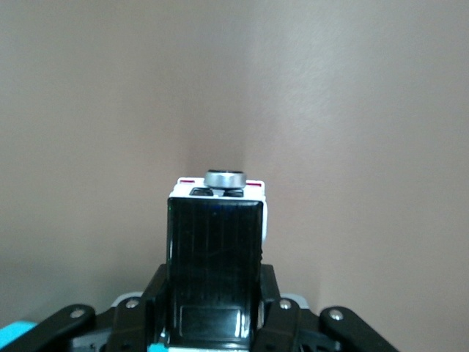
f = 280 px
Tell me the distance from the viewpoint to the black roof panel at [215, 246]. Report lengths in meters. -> That's 0.12 meters.
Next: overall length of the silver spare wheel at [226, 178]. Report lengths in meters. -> It measures roughly 0.02 meters.
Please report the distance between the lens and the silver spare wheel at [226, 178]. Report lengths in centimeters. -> Maybe 13 centimeters.
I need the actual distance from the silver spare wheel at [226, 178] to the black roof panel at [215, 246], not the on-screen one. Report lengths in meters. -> I'd say 0.03 meters.
